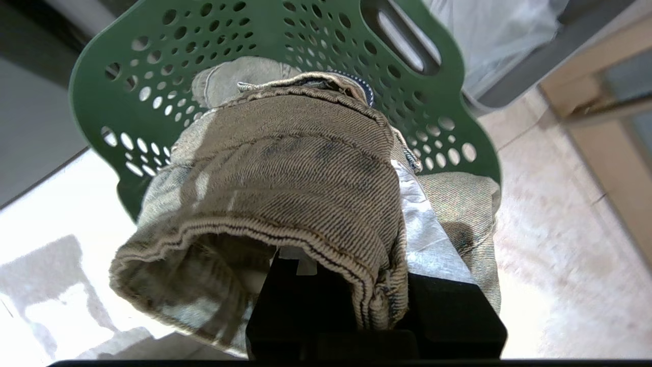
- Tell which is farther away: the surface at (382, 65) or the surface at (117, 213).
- the surface at (117, 213)
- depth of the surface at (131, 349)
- 21.9 inches
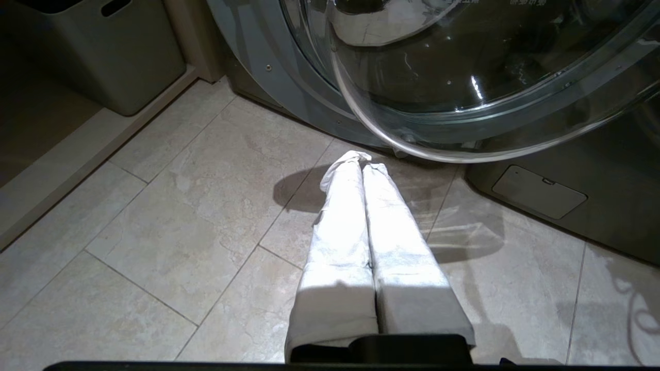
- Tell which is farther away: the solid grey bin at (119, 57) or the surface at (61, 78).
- the surface at (61, 78)
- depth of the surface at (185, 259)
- 29.7 inches
